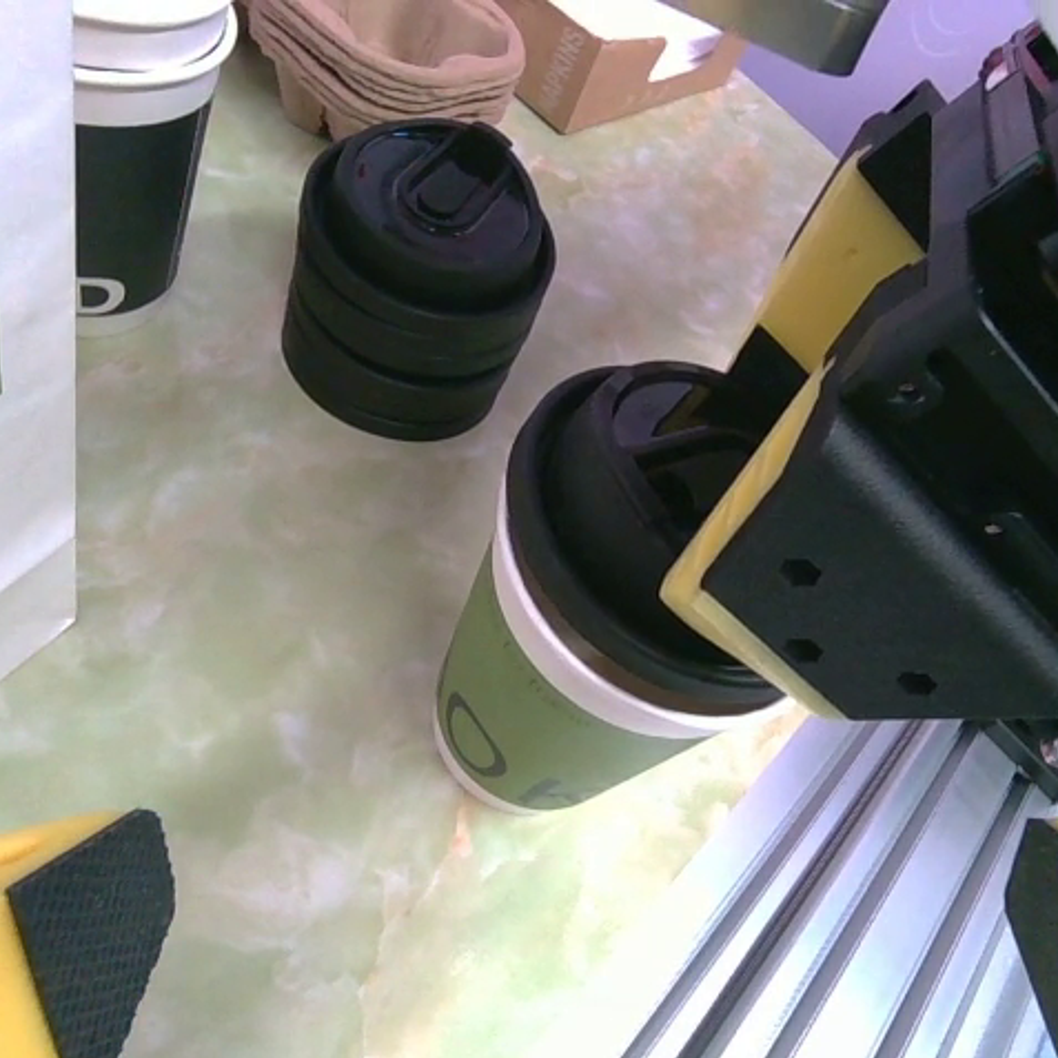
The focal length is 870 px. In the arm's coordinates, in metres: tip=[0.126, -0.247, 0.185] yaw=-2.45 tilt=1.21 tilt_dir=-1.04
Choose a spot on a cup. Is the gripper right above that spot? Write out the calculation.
Cup: pixel (555, 666)
Where the gripper would land: (322, 1028)
Error right in the image ≈ 0.021 m
Error up in the image ≈ 0.057 m
Image right, in the arm's axes = (cos(yaw), sin(yaw)) = (cos(-2.45), sin(-2.45)) = (-0.770, -0.638)
Image up, in the arm's axes = (-sin(yaw), cos(yaw)) = (0.638, -0.770)
Move = error right * image right + error up * image up = 0.021 * (-0.770, -0.638) + 0.057 * (0.638, -0.770) = (0.020, -0.057) m
Goal = tip + move = (0.126, -0.247) + (0.020, -0.057) = (0.146, -0.304) m
Distance to move = sqrt(0.020^2 + (-0.057)^2) = 0.060 m
Lined up (within 0.02 m)? 0.060 >= 0.02, so no
